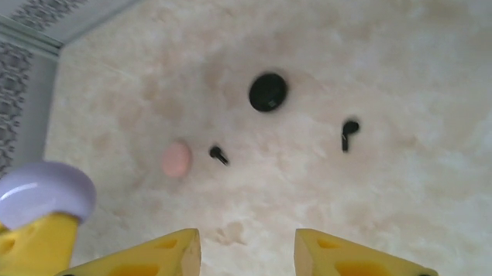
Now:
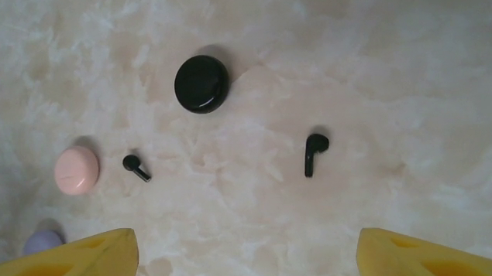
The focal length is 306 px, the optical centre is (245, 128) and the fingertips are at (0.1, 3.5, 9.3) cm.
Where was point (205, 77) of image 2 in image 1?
[270, 88]
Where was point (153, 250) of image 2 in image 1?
[229, 216]
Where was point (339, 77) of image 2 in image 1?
[366, 81]
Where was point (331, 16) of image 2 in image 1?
[359, 40]
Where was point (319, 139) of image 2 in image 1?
[352, 125]
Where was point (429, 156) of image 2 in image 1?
[434, 131]
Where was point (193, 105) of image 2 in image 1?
[262, 107]
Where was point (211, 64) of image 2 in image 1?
[274, 79]
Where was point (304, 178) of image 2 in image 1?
[342, 153]
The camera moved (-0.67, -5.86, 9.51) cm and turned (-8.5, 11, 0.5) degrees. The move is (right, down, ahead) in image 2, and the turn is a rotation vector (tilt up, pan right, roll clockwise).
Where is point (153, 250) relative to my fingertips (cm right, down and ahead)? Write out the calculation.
Match in image 1: (229, 216)
Lens distortion: small
Without the rotation = (229, 216) rotated by (8.5, -11, -0.5) degrees = (171, 171)
Parallax in y = 171 - 250 = -79 px
Pixels from centre = 171 - 128 = 43 px
Depth = (focal length * move down - pixels from centre * move ahead) / parallax = (306 * (-5.86) - 43 * 9.51) / (-79) = (-1793.16 - 408.93) / (-79) = -2202.09 / (-79) = 27.9 cm
Right of the camera = (x - centre x) * depth / focal length = (153 - 245) * 27.9 / 306 = -8.4 cm
Down from the camera = (y - centre y) * depth / focal length = (250 - 128) * 27.9 / 306 = 11.1 cm
Offset = (right, down, depth) - fingertips = (-8.4, 11.1, 27.9) - (0.1, 3.5, 9.3) = (-8.5, 7.6, 18.6) cm
Between the fingers? no
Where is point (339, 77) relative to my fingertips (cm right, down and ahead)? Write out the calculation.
Match in image 1: (366, 81)
Lens distortion: small
Without the rotation = (366, 81) rotated by (8.5, -11, -0.5) degrees = (304, 36)
Parallax in y = 36 - 77 = -41 px
Pixels from centre = 36 - 128 = -92 px
Depth = (focal length * move down - pixels from centre * move ahead) / parallax = (306 * (-5.86) - (-92) * 9.51) / (-41) = (-1793.16 - (-874.92)) / (-41) = -918.24 / (-41) = 22.4 cm
Right of the camera = (x - centre x) * depth / focal length = (339 - 245) * 22.4 / 306 = 6.9 cm
Down from the camera = (y - centre y) * depth / focal length = (77 - 128) * 22.4 / 306 = -3.7 cm
Offset = (right, down, depth) - fingertips = (6.9, -3.7, 22.4) - (0.1, 3.5, 9.3) = (6.8, -7.2, 13.1) cm
Between the fingers? no
